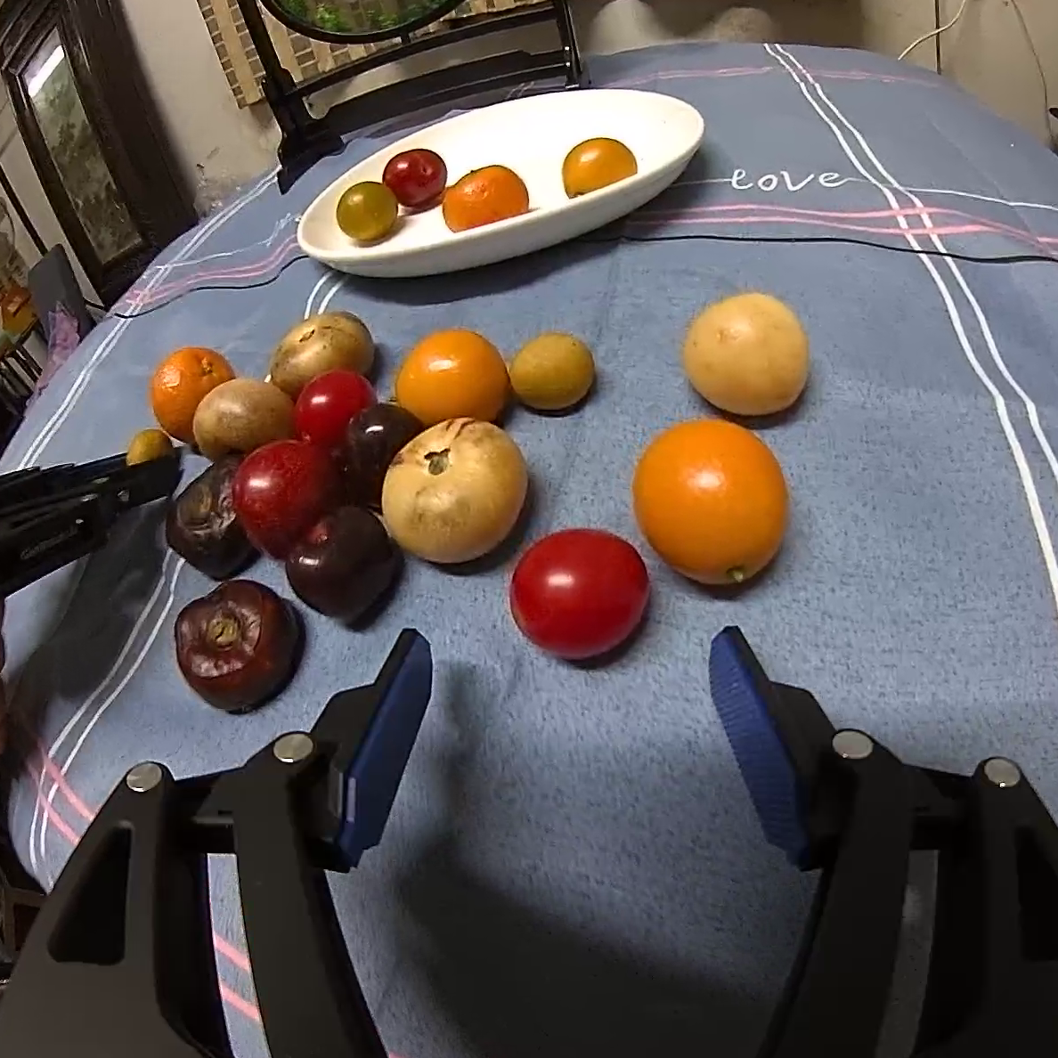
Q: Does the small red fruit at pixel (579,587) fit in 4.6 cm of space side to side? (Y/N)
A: Y
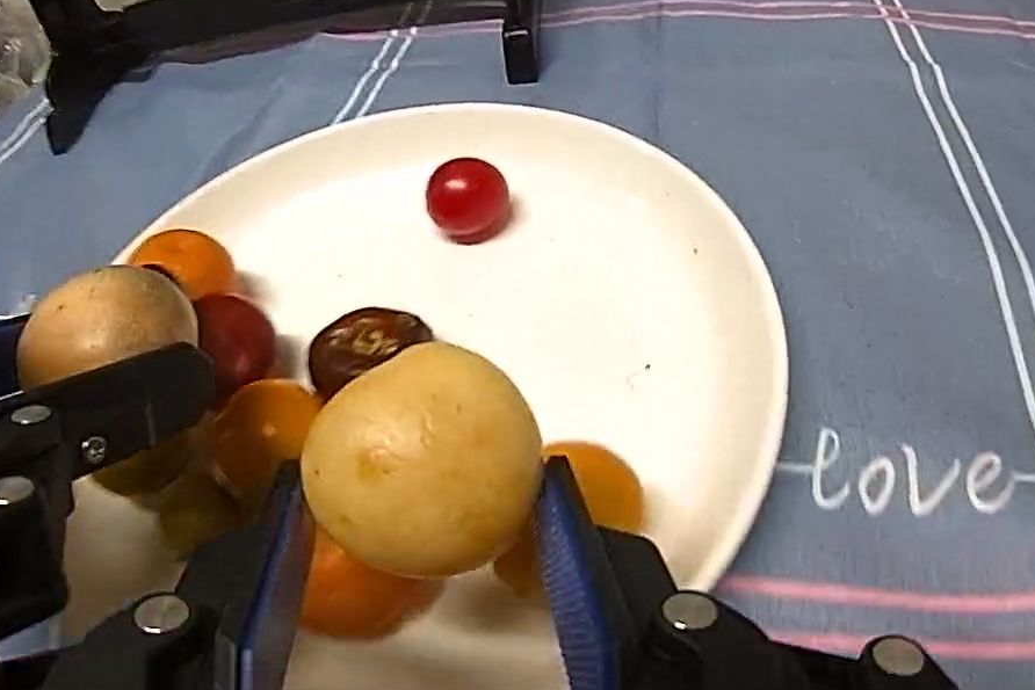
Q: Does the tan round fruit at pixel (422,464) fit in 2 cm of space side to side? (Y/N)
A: N
